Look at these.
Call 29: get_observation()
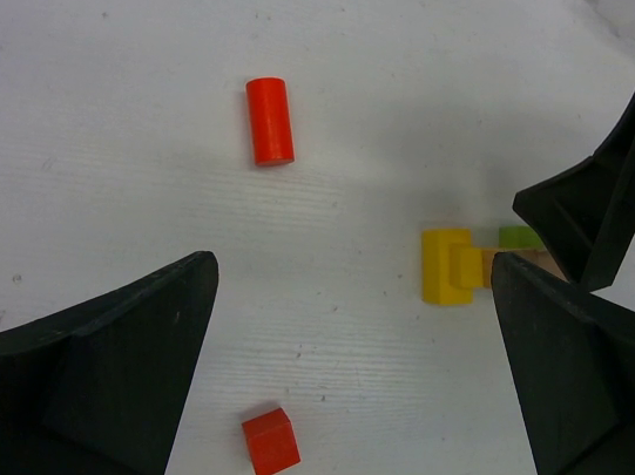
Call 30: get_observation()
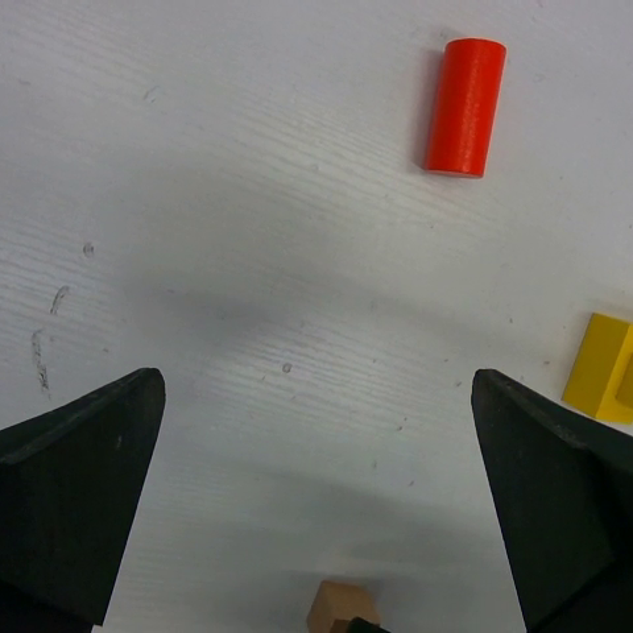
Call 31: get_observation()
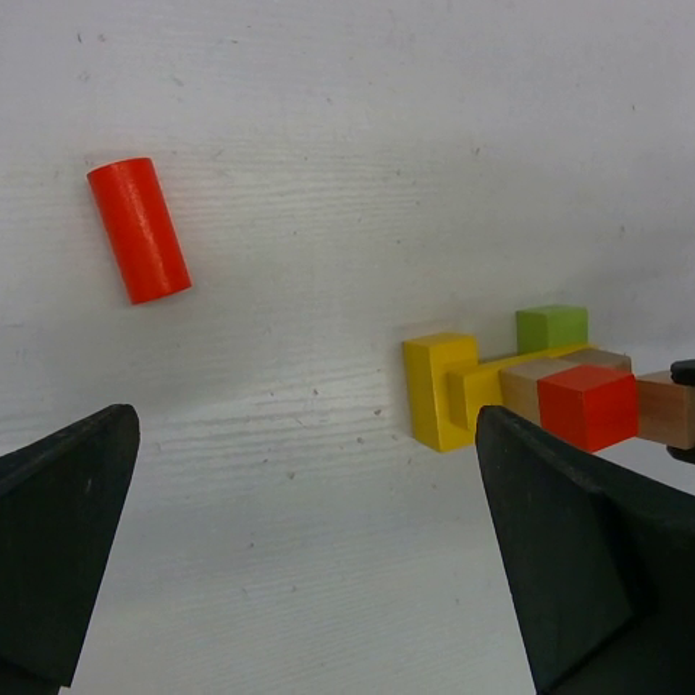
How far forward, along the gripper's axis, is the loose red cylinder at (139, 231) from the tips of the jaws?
Measured along the approach axis, the fingertips are short of the loose red cylinder at (139, 231) by 91 mm.
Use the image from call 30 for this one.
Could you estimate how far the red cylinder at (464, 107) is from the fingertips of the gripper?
From the fingertips, the distance to the red cylinder at (464, 107) comes to 133 mm.
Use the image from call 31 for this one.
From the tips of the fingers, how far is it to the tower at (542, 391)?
From the fingertips, the distance to the tower at (542, 391) comes to 118 mm.
